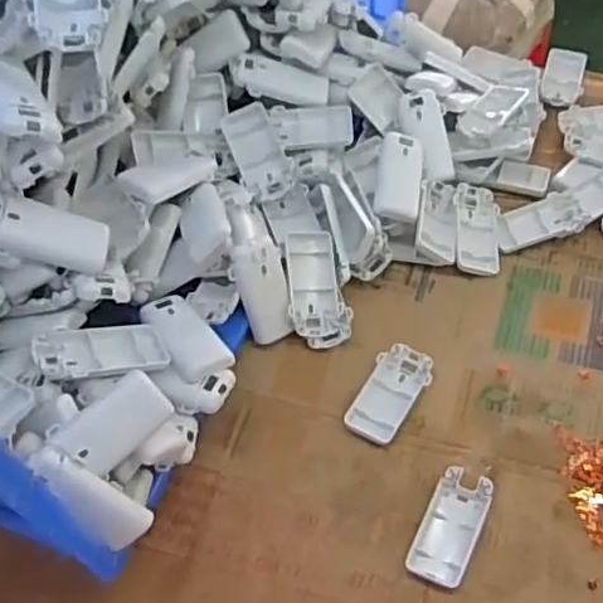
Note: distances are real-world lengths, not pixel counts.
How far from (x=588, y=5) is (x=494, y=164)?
153.0 centimetres

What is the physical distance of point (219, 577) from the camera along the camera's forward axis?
0.55m

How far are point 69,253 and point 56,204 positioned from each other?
57 millimetres

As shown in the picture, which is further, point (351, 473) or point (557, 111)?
point (557, 111)

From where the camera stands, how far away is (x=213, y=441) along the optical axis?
60.9 cm

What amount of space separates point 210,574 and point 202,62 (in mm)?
485

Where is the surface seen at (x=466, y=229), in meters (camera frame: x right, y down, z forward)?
(0.164, -0.069, 0.698)

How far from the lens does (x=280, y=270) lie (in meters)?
0.64

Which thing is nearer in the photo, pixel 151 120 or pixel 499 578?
pixel 499 578

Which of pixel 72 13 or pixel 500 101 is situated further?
pixel 500 101

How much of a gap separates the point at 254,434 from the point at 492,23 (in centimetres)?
92.3

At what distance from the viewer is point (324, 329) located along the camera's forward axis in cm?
65.4

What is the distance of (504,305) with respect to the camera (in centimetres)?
66.5

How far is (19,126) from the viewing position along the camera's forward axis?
527mm

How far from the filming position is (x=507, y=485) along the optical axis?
0.56 metres

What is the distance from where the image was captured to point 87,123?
628 mm

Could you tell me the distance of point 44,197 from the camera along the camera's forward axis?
2.085 ft

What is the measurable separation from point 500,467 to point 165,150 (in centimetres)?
41.8

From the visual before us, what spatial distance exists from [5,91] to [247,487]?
339 millimetres

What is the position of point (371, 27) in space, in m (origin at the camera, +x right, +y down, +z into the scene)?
(0.078, -0.284, 0.781)

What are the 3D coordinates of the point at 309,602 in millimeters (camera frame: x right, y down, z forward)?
(6, 234, 529)

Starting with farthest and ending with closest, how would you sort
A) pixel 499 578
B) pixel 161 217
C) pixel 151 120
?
pixel 151 120
pixel 161 217
pixel 499 578

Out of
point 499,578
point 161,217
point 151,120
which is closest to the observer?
point 499,578
